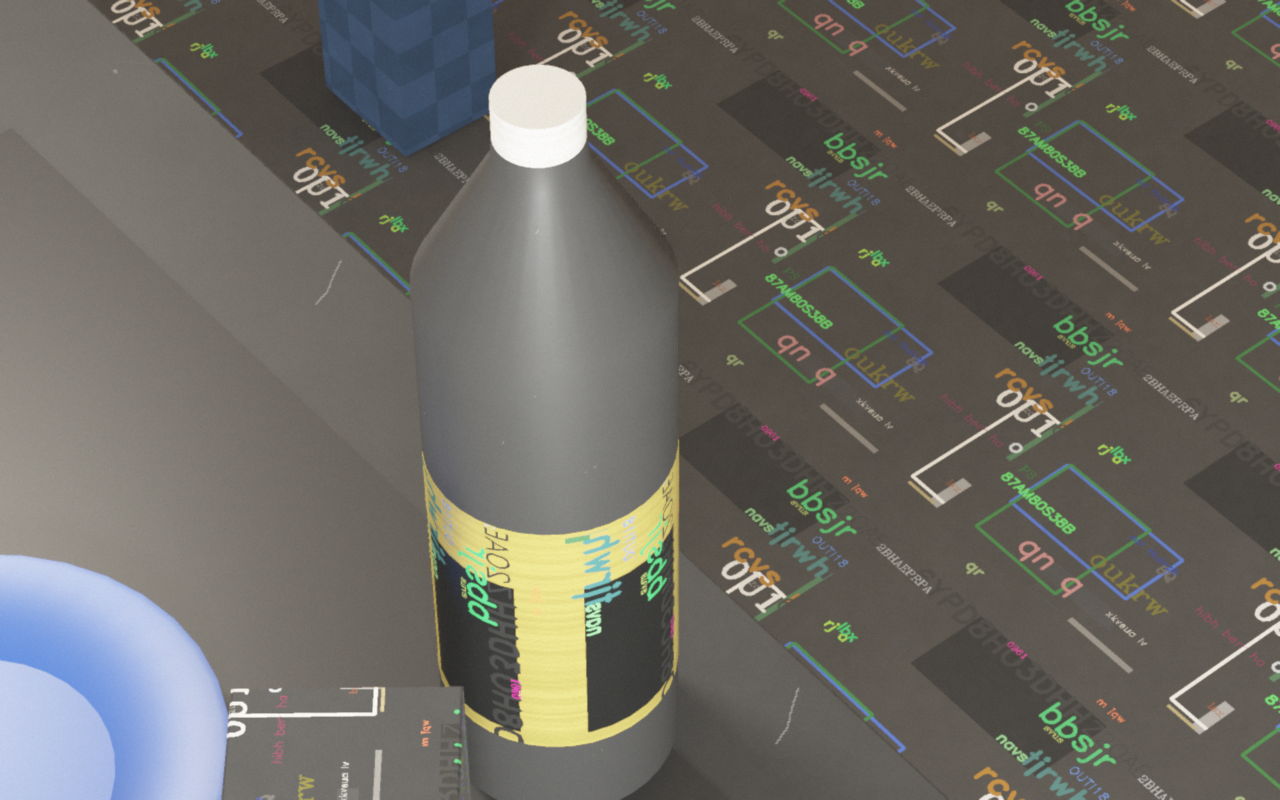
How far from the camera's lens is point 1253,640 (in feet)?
7.97

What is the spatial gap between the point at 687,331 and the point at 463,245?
5.083 ft

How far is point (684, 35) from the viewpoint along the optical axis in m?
2.88

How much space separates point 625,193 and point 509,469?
99 mm

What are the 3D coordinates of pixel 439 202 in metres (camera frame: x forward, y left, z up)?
(2.742, 0.159, 0.157)

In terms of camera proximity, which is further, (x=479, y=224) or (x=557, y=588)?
(x=557, y=588)

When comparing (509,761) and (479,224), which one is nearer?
(479,224)

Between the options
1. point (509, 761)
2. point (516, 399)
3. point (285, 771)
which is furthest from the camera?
point (509, 761)

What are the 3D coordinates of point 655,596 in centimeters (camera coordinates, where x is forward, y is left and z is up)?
(120.4, -0.5, -6.9)

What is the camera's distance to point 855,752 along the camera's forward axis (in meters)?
1.28

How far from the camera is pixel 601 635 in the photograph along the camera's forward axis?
1.20 meters

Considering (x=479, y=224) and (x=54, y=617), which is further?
(x=54, y=617)

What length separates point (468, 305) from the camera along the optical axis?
1.10m

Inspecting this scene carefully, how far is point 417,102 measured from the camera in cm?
274.3

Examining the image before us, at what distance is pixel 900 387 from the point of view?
2600mm

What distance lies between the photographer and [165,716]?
128.3 cm

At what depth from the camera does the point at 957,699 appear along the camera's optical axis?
239.5cm

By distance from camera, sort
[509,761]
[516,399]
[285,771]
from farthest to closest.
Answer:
[509,761]
[516,399]
[285,771]

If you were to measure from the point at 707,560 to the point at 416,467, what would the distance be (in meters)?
1.11

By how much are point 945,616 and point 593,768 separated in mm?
1220

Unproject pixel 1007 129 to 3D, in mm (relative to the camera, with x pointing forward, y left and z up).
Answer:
(2796, -298, 219)

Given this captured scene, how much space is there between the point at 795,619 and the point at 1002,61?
2.055ft
